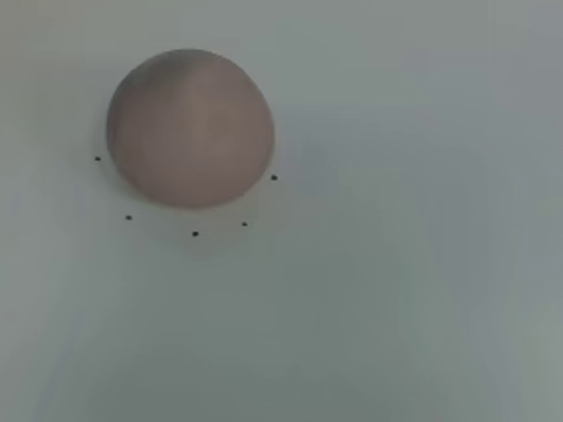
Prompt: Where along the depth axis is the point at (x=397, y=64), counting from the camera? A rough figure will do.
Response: Maybe 0.58 metres.

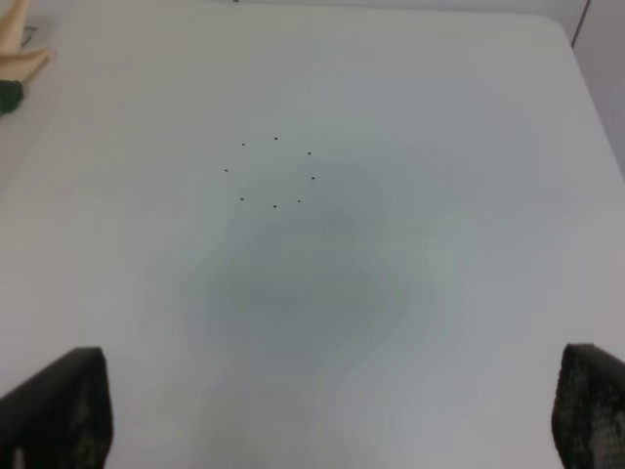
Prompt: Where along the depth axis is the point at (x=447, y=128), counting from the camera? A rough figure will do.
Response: Maybe 0.57 metres.

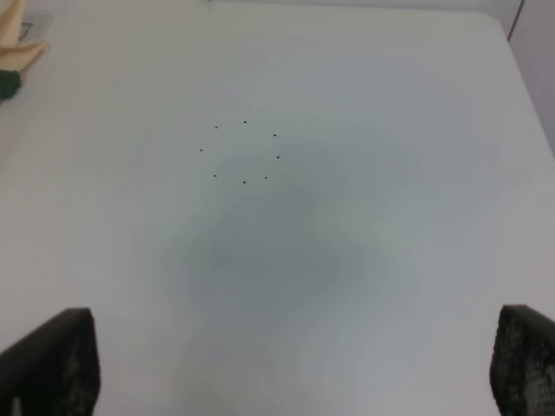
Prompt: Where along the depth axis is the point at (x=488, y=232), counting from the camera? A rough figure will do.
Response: Maybe 0.46 metres.

